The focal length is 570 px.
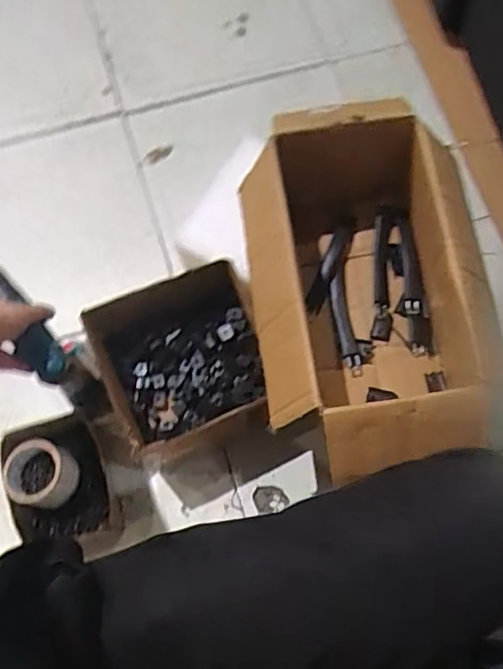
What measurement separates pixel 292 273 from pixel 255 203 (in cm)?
12.4

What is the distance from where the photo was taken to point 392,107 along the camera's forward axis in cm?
80.6

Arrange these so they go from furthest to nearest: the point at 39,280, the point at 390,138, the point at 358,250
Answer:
the point at 39,280, the point at 358,250, the point at 390,138

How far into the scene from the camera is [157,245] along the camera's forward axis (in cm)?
103.5

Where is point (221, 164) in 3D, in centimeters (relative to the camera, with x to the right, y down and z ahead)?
(-4.3, -28.1, 107.3)

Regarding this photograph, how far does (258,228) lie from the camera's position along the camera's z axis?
2.937 ft

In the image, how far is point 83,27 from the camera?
1.259 metres

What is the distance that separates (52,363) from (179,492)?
10.59 inches

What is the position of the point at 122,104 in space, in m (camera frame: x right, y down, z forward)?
(-0.220, -0.400, 1.177)

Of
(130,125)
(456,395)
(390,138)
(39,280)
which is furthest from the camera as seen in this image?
(130,125)

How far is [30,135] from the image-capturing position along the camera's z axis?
1198mm

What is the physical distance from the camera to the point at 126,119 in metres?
1.175

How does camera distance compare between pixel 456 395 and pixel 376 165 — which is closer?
pixel 456 395

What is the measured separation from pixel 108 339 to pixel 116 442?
15.7cm

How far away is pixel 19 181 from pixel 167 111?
292mm

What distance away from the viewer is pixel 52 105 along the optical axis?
1211 mm

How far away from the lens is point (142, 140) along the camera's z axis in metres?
1.170

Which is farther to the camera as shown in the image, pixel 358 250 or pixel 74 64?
pixel 74 64

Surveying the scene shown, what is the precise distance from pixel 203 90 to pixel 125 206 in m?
0.306

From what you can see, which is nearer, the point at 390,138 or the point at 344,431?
the point at 344,431

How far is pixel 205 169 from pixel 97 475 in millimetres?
551

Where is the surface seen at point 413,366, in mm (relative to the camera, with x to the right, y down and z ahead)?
(238, 47, 821)

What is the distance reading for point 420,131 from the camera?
796mm
